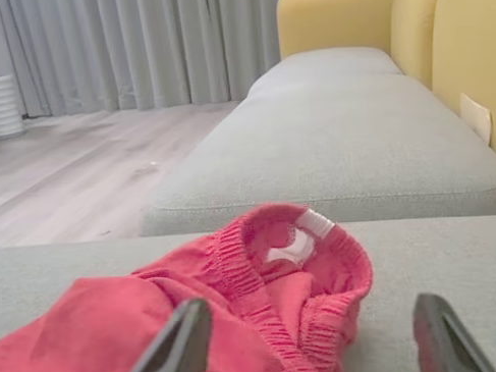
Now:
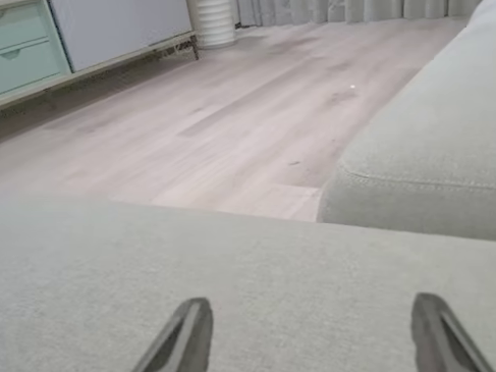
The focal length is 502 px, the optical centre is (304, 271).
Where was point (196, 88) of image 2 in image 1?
out of view
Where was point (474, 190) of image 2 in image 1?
[254, 207]
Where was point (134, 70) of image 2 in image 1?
out of view
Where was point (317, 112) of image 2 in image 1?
[122, 187]
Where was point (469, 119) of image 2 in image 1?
[245, 160]
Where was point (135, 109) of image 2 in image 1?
out of view
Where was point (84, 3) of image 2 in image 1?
out of view
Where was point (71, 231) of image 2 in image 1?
out of view
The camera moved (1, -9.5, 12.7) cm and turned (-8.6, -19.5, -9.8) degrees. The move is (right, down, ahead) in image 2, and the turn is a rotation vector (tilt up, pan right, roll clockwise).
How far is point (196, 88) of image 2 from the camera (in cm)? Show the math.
In image 1: out of view, so can't triangulate
Estimated depth ≈ 248.6 cm
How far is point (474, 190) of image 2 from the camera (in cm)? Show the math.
In image 1: (254, 207)
Lens distortion: small
Without the rotation = (254, 207) rotated by (8.6, 19.5, 9.8) degrees = (448, 132)
Parallax in y = 132 - 190 = -58 px
Pixels from centre = 132 - 271 = -139 px
Depth = (focal length × move down - pixels from centre × move ahead) / parallax = (502 × (-9.5) - (-139) × 12.7) / (-58) = (-4769 - (-1765.3)) / (-58) = -3003.7 / (-58) = 51.8 cm
